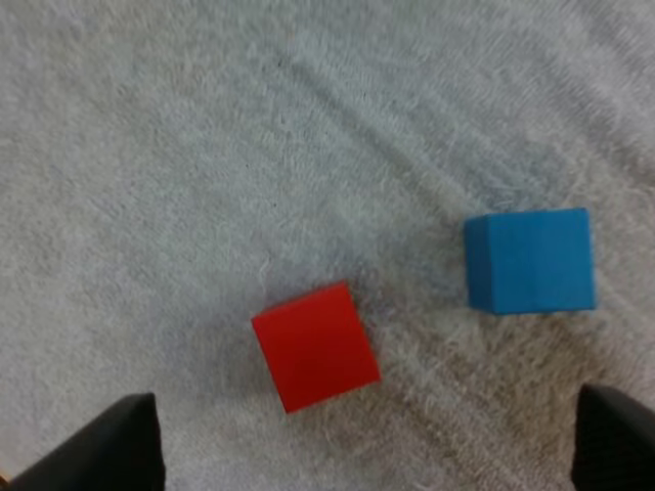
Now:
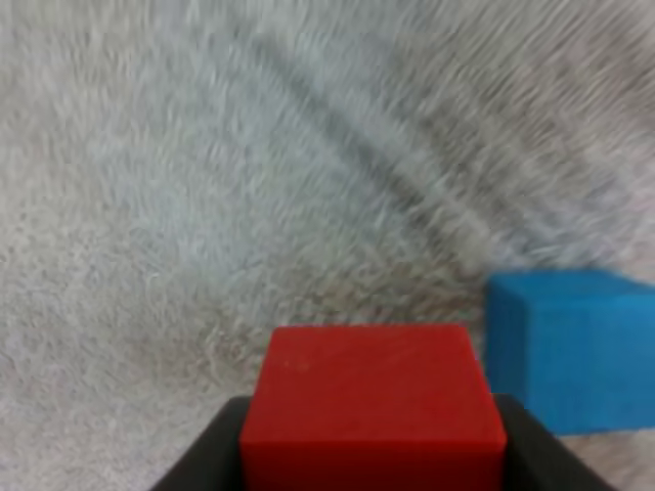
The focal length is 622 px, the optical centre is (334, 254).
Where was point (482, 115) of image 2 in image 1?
[451, 109]
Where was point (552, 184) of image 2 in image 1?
[505, 155]
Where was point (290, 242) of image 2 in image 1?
[319, 201]
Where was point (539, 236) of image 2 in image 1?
[501, 193]
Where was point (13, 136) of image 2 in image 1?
[131, 130]
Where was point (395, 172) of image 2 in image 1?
[392, 148]
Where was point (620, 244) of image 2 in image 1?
[562, 197]
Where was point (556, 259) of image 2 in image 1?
[514, 208]
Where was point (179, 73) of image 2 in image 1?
[244, 85]
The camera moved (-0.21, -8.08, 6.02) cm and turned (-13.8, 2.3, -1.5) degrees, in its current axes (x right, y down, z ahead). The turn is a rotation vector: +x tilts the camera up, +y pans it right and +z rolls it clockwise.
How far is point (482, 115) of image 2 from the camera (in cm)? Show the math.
Match in image 1: (451, 109)
Lens distortion: small
With the camera's turn undone = (451, 109) rotated by (13.8, -2.3, 1.5) degrees = (441, -57)
Shift in y = -57 - 115 = -172 px
Pixels from centre = -57 - 254 = -311 px
Depth = (focal length * move down - pixels from centre * move ahead) / shift = (622 * (-8.08) - (-311) * 6.02) / (-172) = (-5025.76 - (-1872.22)) / (-172) = -3153.54 / (-172) = 18.3 cm
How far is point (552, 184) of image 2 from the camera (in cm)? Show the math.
Match in image 1: (505, 155)
Lens distortion: small
With the camera's turn undone = (505, 155) rotated by (13.8, -2.3, 1.5) degrees = (494, -1)
Shift in y = -1 - 184 = -185 px
Pixels from centre = -1 - 254 = -255 px
Depth = (focal length * move down - pixels from centre * move ahead) / shift = (622 * (-8.08) - (-255) * 6.02) / (-185) = (-5025.76 - (-1535.1)) / (-185) = -3490.66 / (-185) = 18.9 cm
